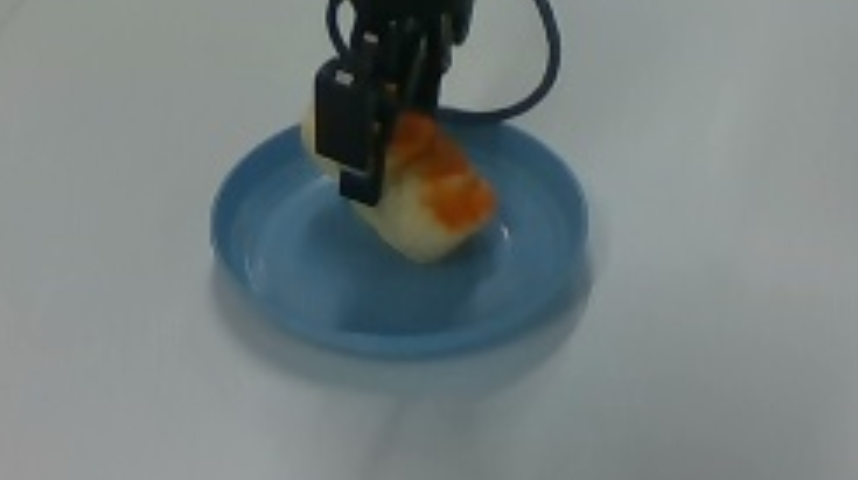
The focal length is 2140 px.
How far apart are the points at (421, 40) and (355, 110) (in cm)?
5.2
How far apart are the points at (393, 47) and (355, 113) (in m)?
0.039
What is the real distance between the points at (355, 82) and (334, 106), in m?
0.019
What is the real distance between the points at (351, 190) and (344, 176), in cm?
1.0
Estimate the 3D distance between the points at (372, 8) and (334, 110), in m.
0.053
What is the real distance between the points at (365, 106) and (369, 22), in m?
0.040
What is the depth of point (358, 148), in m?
1.024
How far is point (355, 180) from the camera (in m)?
1.068
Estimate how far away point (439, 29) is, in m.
1.055
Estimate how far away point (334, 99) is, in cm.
100.8
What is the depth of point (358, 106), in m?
1.001
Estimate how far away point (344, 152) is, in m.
1.036
